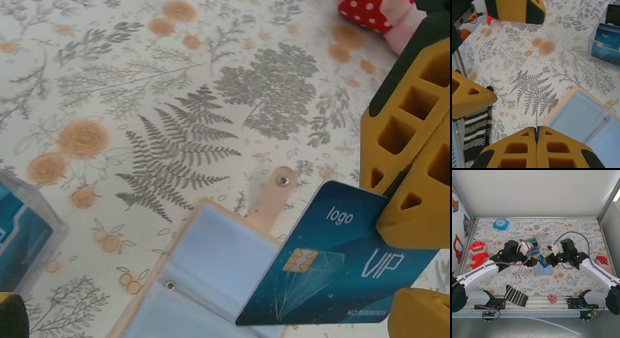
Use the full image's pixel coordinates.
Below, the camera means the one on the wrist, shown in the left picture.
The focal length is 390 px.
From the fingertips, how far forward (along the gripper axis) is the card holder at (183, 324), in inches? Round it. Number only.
5

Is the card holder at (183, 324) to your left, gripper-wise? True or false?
True.

